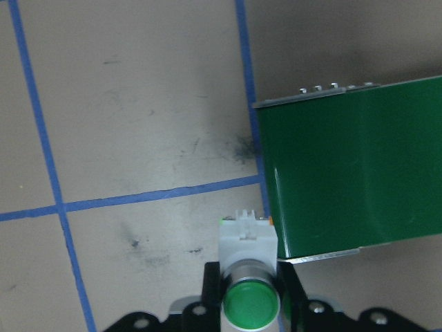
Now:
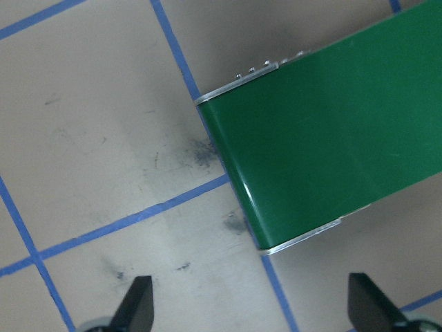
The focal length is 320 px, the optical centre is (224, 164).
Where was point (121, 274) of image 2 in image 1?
[136, 242]
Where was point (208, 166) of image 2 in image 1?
[243, 163]
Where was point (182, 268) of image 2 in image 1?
[194, 251]
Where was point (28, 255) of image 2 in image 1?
[54, 204]
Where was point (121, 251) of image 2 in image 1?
[142, 221]
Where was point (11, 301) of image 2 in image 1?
[27, 241]
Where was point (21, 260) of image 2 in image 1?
[46, 207]
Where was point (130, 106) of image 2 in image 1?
[185, 87]
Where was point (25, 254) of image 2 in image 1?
[51, 202]
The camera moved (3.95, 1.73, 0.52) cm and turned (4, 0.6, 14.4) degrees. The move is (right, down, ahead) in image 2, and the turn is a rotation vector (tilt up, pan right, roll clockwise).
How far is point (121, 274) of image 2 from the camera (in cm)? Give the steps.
Same point in image 1: (136, 242)
Lens distortion: small
Corrected for the turn = (136, 242) rotated by (-4, -0.6, -14.4) degrees = (156, 287)
Shift in x = 156 - 121 = 35 px
Pixels from centre = 156 - 224 = -68 px
Depth = (focal length · move right - pixels from centre · move ahead) / shift = (320 · 3.95 - (-68) · 0.52) / 35 = (1264 - (-35.36)) / 35 = 1299.36 / 35 = 37.1 cm
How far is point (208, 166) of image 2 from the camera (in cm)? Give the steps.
Same point in image 1: (243, 163)
Lens distortion: small
Corrected for the turn = (243, 163) rotated by (-4, -0.6, -14.4) degrees = (242, 181)
Shift in x = 242 - 208 = 34 px
Pixels from centre = 242 - 224 = 18 px
Depth = (focal length · move right - pixels from centre · move ahead) / shift = (320 · 3.95 - 18 · 0.52) / 34 = (1264 - 9.36) / 34 = 1254.64 / 34 = 36.9 cm
